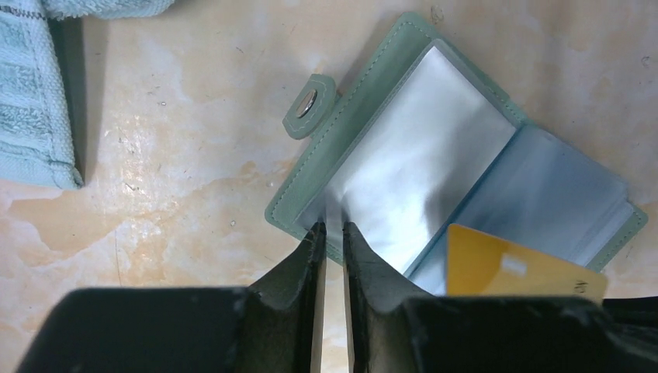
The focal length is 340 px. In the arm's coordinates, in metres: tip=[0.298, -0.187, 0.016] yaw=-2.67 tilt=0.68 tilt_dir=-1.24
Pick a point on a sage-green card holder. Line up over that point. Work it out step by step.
Sage-green card holder: pixel (364, 180)
Spot straight below the gripper: (334, 228)
Error right in the image ~ 0.012 m
Error up in the image ~ 0.022 m
Image right, in the arm's axes = (cos(yaw), sin(yaw)) = (cos(-2.67), sin(-2.67)) = (-0.891, -0.454)
Image up, in the arm's axes = (-sin(yaw), cos(yaw)) = (0.454, -0.891)
Move = error right * image right + error up * image up = 0.012 * (-0.891, -0.454) + 0.022 * (0.454, -0.891) = (-0.001, -0.025) m
Target = tip + move = (0.298, -0.187) + (-0.001, -0.025) = (0.297, -0.212) m
Length of the move = sqrt((-0.001)**2 + (-0.025)**2) = 0.025 m
Lined up before moving (within 0.02 m)? 0.025 >= 0.02, so no
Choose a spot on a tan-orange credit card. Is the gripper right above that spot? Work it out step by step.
Tan-orange credit card: pixel (496, 267)
Spot straight below the gripper: (334, 228)
Error right in the image ~ 0.061 m
Error up in the image ~ -0.009 m
Image right, in the arm's axes = (cos(yaw), sin(yaw)) = (cos(-2.67), sin(-2.67)) = (-0.891, -0.454)
Image up, in the arm's axes = (-sin(yaw), cos(yaw)) = (0.454, -0.891)
Move = error right * image right + error up * image up = 0.061 * (-0.891, -0.454) + (-0.009) * (0.454, -0.891) = (-0.058, -0.020) m
Target = tip + move = (0.298, -0.187) + (-0.058, -0.020) = (0.240, -0.207) m
Length of the move = sqrt((-0.058)**2 + (-0.020)**2) = 0.061 m
Lined up (within 0.02 m)? 0.061 >= 0.02, so no
